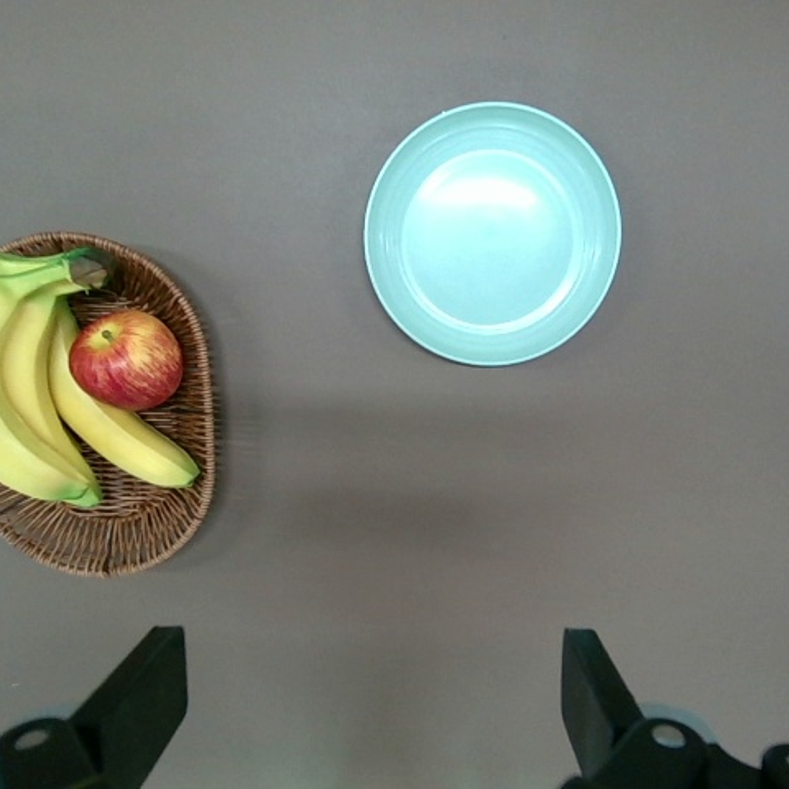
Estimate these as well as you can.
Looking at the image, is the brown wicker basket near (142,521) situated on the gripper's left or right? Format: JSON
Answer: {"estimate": "left"}
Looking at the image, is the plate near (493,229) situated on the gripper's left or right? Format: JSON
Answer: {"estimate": "right"}
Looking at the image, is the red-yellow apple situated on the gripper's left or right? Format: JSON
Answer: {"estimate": "left"}
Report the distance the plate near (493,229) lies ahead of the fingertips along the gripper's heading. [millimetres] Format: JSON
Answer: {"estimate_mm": 357}
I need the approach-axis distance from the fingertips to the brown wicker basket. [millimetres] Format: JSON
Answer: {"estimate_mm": 373}
